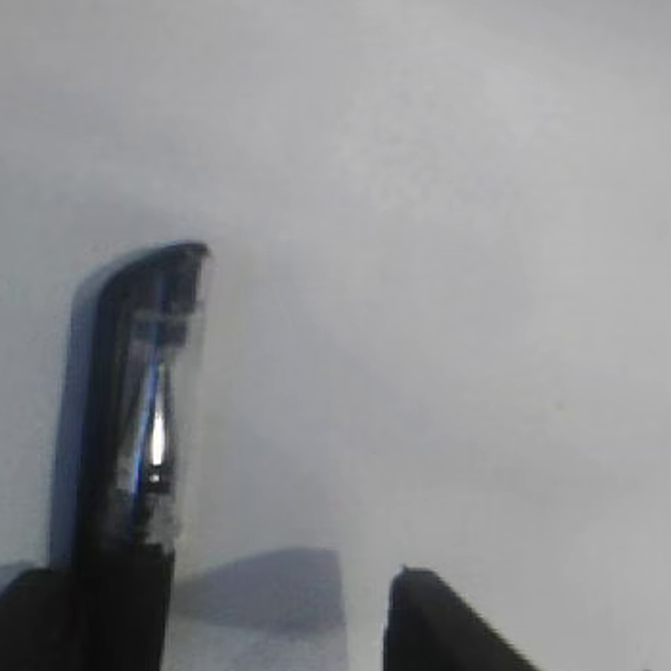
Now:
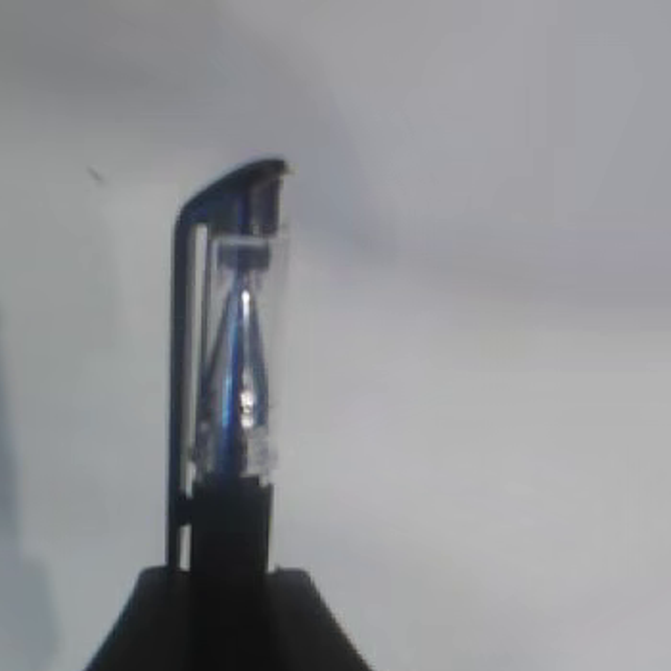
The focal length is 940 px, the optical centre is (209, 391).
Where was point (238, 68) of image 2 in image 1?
out of view
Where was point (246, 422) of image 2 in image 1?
moved
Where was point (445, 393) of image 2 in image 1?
[495, 85]
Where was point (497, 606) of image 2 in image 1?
[526, 427]
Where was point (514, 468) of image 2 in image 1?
[580, 218]
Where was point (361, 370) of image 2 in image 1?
[368, 28]
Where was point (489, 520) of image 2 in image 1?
[533, 296]
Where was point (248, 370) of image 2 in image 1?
moved
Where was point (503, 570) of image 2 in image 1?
[541, 373]
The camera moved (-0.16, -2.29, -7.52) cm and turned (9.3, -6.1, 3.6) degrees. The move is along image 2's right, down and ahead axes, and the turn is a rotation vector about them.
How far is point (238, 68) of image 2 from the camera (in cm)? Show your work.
In image 1: out of view, so can't triangulate
Estimated depth ≈ 19.0 cm
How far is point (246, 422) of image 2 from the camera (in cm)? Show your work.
In image 1: it moved, so can't triangulate
Estimated depth ≈ 11.2 cm
